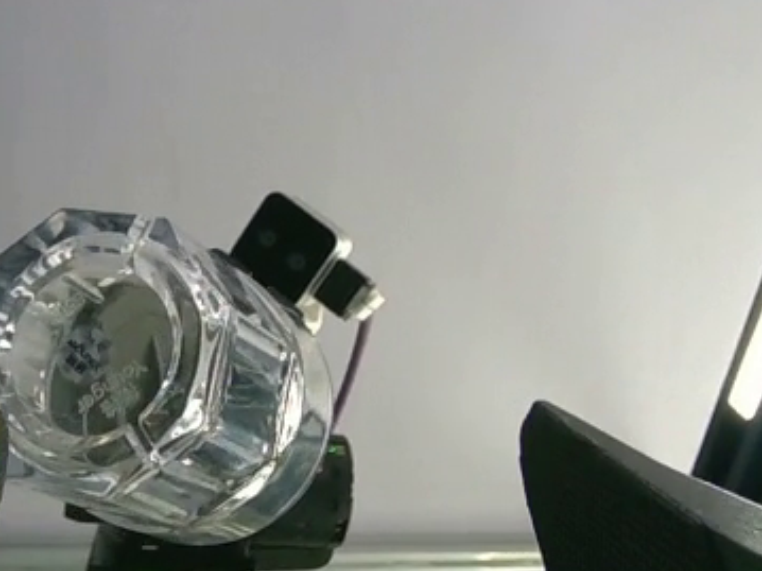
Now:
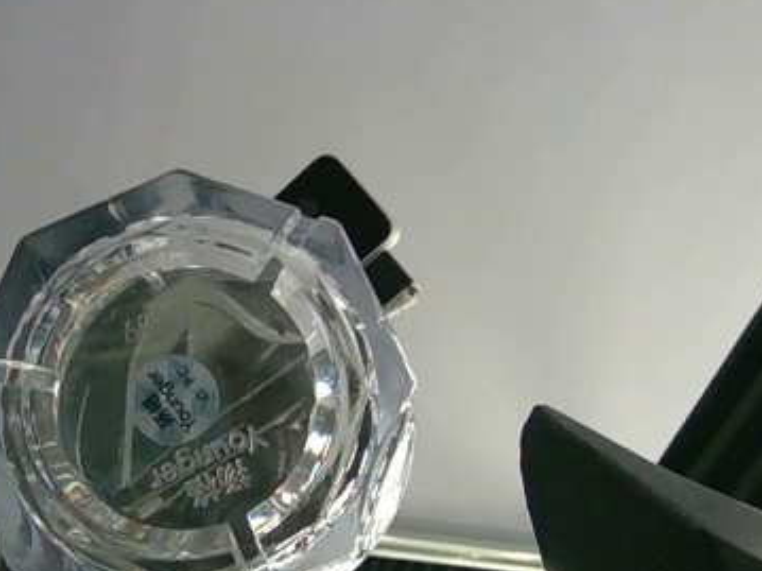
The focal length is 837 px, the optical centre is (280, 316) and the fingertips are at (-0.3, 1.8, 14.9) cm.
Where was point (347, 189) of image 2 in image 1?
[294, 216]
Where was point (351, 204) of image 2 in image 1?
[300, 227]
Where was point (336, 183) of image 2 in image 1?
[285, 213]
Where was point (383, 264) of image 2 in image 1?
[341, 271]
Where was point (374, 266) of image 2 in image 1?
[334, 274]
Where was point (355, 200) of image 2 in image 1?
[303, 223]
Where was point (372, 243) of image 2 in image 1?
[323, 254]
